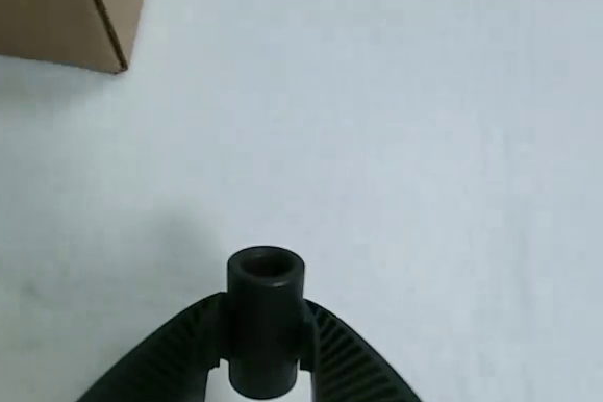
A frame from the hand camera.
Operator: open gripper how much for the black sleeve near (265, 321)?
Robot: That'd be about 22 millimeters.
